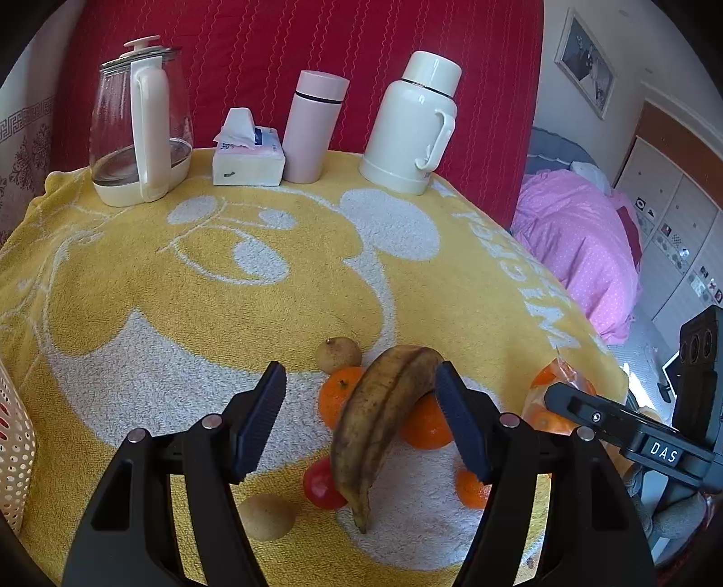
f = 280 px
Quick one: depth of point <438, 64>? In meters, please. Number only.
Answer:
0.294
How much further from the lens than point <135, 224> is point <512, 196>? In meters, please. Number only.
Answer:
0.837
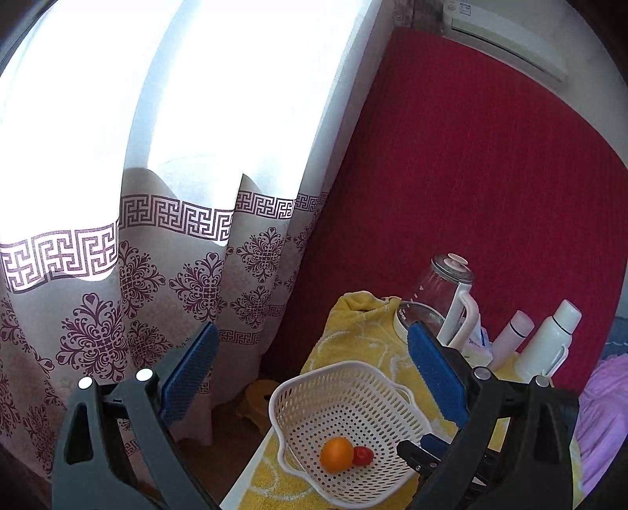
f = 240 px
Quick one: depth of point <460, 299>? In meters, please. Number only.
Answer:
0.391
How much further from the lens than point <128, 148> is point <420, 394>? In meters, please. Number only.
Answer:
0.112
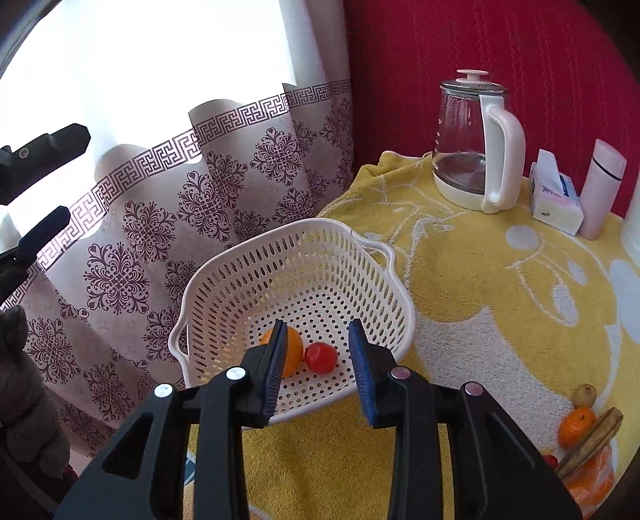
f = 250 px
Quick one: depth of point <167, 368>? In meters, please. Number only.
Answer:
0.396
How much further from the lens than point <494, 321> is point <289, 80>? In meters, please. Number only.
Answer:
0.321
